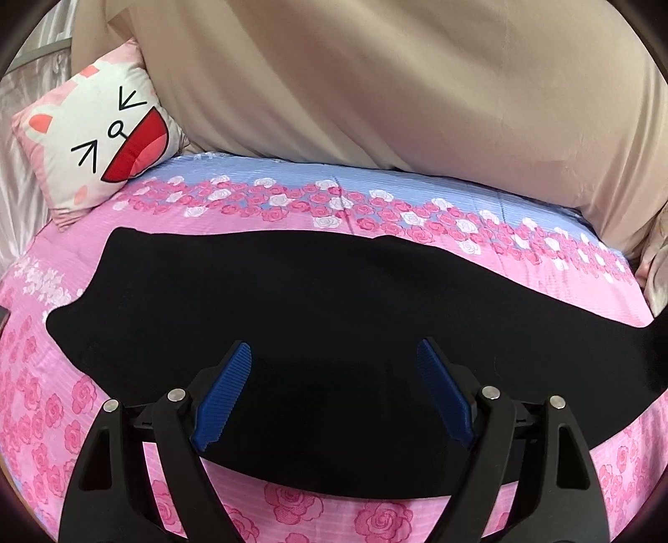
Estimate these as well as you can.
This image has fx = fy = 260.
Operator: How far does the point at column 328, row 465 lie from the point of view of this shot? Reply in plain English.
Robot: 11.5 centimetres, roughly.
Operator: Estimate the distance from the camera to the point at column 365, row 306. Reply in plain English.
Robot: 19.6 centimetres.
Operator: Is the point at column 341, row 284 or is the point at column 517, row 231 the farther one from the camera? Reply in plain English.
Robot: The point at column 517, row 231, it's more distant.
